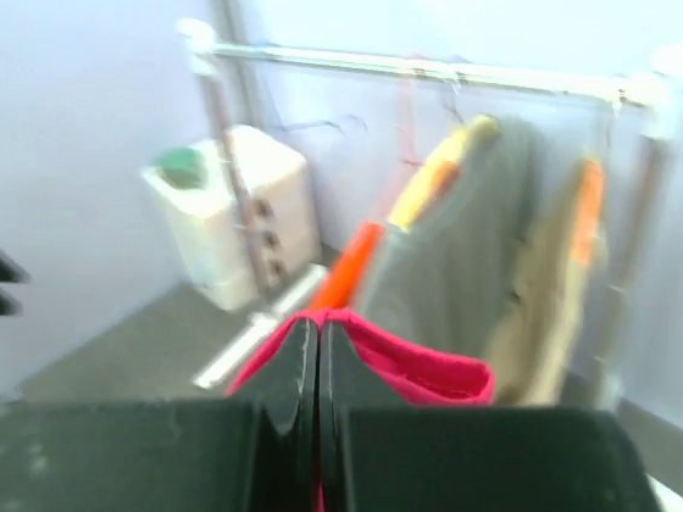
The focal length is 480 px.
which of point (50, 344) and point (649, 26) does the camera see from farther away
Point (50, 344)
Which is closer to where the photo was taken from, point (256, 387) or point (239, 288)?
Point (256, 387)
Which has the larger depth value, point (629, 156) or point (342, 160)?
Point (342, 160)
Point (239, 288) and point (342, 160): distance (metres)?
~0.344 metres
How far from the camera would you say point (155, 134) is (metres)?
~0.958 metres
